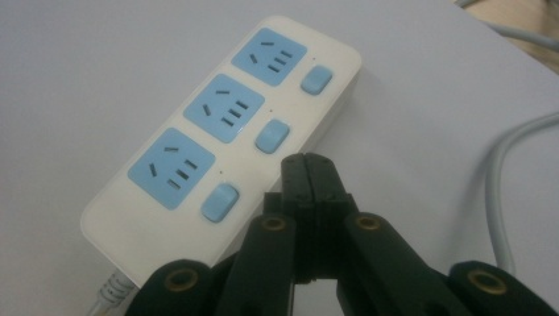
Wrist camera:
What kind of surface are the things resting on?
A plain, pale grey surface
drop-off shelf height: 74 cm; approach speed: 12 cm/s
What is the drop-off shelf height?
74 cm
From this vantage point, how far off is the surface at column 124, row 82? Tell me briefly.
Around 19.2 centimetres.
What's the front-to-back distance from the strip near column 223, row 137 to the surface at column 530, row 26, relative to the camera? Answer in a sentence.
My estimate is 9.6 centimetres.
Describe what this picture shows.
A black gripper reaches toward a white power strip with three blue socket panels and three blue switches, with a pale cable off to the right.
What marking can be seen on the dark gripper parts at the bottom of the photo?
Round brass-coloured rings
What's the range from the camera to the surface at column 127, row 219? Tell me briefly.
Roughly 13.4 centimetres from the viewpoint.
